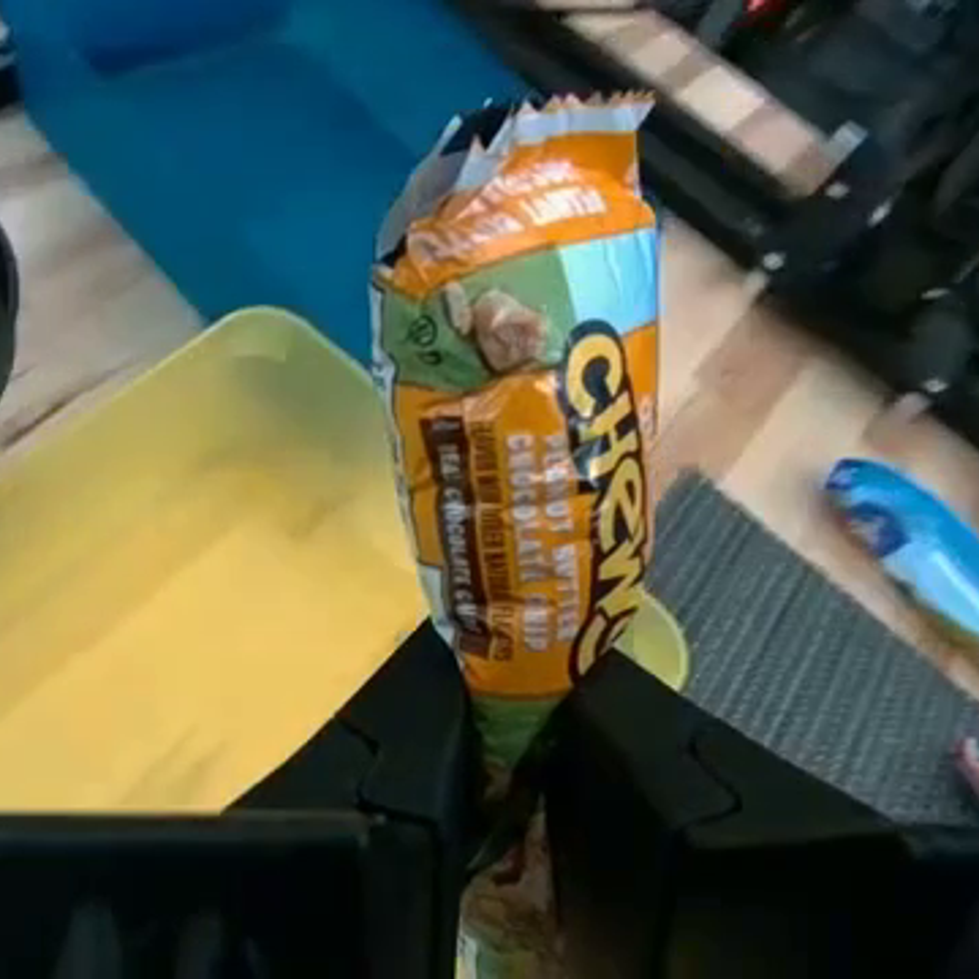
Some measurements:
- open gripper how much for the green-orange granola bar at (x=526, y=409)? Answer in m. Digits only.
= 0.024
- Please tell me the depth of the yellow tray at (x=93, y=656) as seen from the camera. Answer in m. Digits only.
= 0.287
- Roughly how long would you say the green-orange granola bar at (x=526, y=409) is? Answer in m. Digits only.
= 0.062
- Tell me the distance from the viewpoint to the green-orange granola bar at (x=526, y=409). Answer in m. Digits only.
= 0.075
